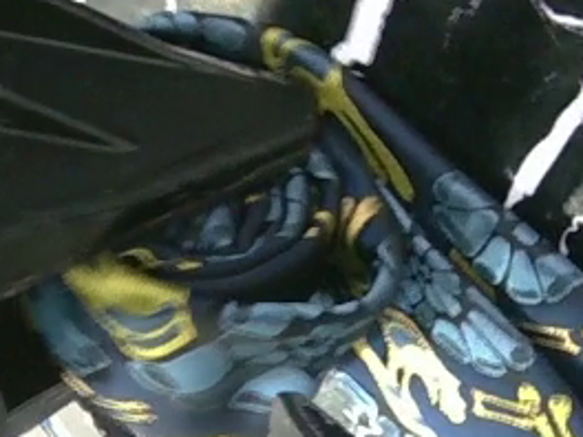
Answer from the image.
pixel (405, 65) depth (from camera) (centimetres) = 14.3
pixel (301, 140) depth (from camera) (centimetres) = 15.1
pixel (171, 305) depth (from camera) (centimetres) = 13.4
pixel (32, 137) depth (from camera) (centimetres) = 13.0
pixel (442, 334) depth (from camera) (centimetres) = 14.8
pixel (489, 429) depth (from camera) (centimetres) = 14.6
